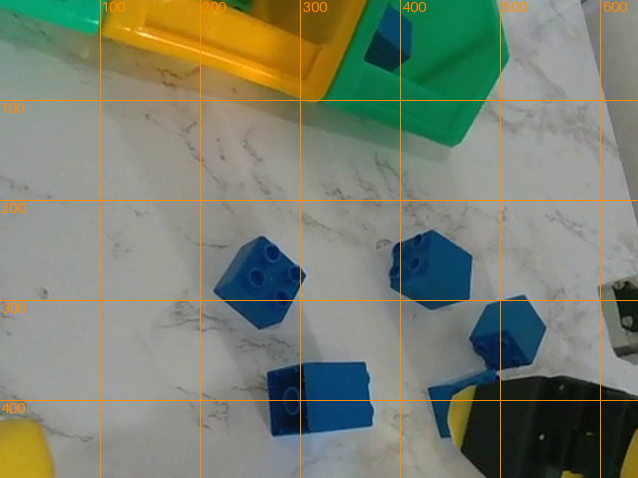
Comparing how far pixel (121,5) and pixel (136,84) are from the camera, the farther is pixel (136,84).
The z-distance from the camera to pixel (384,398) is 32.2 cm.
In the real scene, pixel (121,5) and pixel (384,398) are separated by 23.6 cm, point to point.
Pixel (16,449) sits 8.6 cm from the camera.
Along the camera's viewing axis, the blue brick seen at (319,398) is 25.6 cm out.
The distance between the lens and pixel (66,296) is 23.3 cm.
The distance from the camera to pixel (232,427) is 26.0 cm.
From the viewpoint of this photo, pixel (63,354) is 22.5 cm away.
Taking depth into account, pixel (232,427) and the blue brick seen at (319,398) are 4.3 cm apart.
